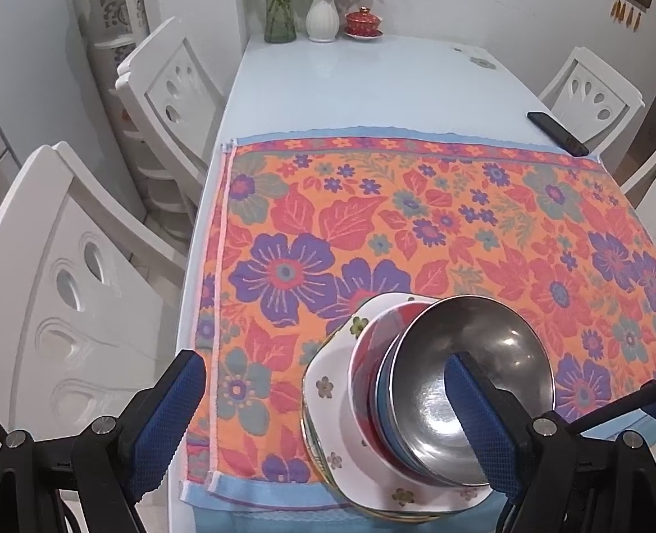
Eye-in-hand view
Let me know the depth of the surface at (524, 108). Answer in inches. Roughly is fine. Digits only.
27
Need depth of the surface at (280, 7) from the camera. Answer in inches. Roughly is fine. Digits only.
29
Of the surface at (186, 232) and the surface at (392, 456), which one is farther from the camera?
surface at (186, 232)
Estimate how far from the lens the surface at (446, 458) is. Answer in inches. Roughly is fine. Digits only.
7
Which is further into the scene, the surface at (126, 161) or the surface at (75, 390)?
surface at (126, 161)
How far is it from the surface at (75, 390) over to the surface at (126, 161), in inches? Roughly is fine. Digits only.
47
Estimate, in the real 3D scene, the distance from the surface at (446, 458) to the surface at (524, 108). Answer in inches. Roughly is fine. Digits only.
32
